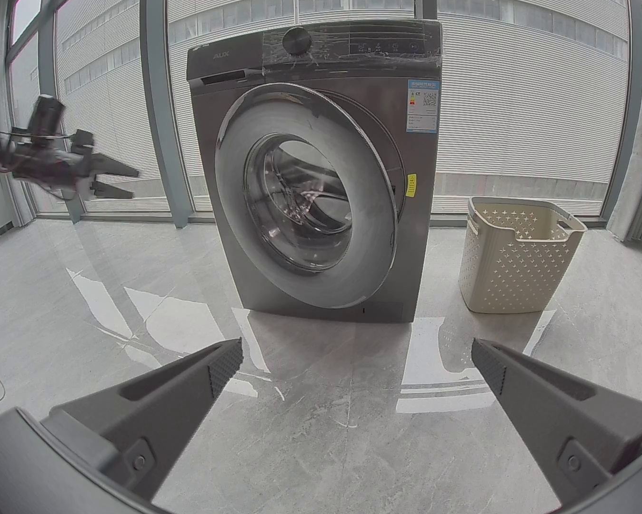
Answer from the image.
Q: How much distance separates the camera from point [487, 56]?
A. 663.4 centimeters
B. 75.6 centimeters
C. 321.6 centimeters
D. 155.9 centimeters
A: B
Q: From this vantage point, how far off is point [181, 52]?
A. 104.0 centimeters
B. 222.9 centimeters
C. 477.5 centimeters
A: A
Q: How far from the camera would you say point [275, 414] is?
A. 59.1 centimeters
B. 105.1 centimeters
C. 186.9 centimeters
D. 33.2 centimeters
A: A
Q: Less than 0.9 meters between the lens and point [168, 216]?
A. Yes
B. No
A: B
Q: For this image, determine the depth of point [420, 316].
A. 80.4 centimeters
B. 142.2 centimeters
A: A
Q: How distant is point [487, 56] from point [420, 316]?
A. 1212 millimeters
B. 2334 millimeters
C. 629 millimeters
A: A
